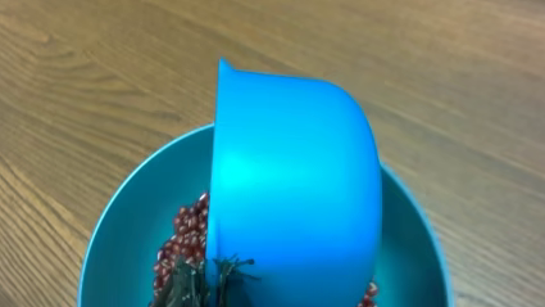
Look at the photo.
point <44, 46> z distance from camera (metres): 0.398
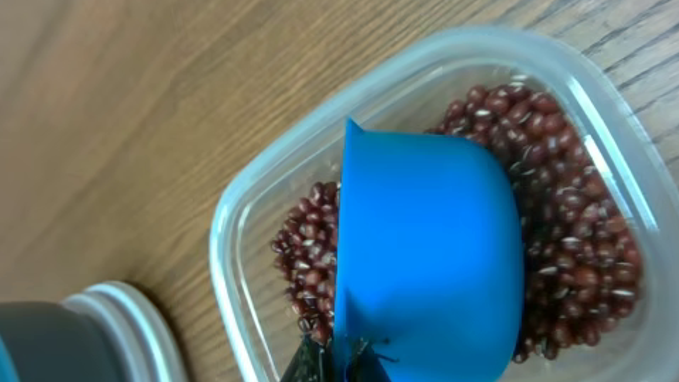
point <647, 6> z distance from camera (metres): 0.160
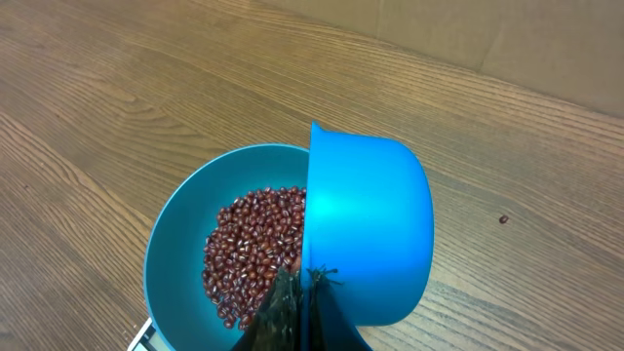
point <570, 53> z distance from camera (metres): 0.325
